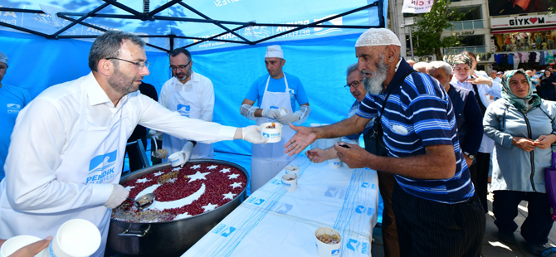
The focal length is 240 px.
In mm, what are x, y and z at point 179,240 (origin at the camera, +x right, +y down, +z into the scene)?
(-719, 823, 1772)

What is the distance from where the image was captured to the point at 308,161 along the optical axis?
123 inches

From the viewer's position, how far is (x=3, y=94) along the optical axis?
10.8 ft

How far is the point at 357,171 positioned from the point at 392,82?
49.5 inches

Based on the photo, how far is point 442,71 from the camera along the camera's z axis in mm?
3098

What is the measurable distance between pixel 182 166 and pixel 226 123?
3676 mm

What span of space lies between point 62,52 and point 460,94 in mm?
7170

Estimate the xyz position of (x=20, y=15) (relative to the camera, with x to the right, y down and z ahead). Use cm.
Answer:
(-423, -186, 398)

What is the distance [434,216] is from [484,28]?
1409 inches

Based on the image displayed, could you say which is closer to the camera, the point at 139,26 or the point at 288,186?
the point at 288,186

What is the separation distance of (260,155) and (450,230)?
121 inches

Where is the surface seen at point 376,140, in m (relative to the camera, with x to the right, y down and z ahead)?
(1.16, 0.14, 2.86)

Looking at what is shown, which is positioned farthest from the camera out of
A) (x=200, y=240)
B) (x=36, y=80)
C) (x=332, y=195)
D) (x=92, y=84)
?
(x=36, y=80)

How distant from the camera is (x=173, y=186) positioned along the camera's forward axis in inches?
103

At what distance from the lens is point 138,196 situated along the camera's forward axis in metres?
2.29

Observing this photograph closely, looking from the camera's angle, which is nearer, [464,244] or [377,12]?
[464,244]

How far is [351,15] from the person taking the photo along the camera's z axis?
14.4 feet

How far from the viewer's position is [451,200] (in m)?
1.60

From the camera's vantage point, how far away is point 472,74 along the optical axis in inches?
185

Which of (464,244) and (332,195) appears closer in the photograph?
(464,244)

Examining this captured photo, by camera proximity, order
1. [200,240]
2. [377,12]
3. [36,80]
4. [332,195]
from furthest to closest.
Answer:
1. [36,80]
2. [377,12]
3. [332,195]
4. [200,240]

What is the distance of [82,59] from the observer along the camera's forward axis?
5.39 metres

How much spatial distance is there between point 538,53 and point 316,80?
33.2m
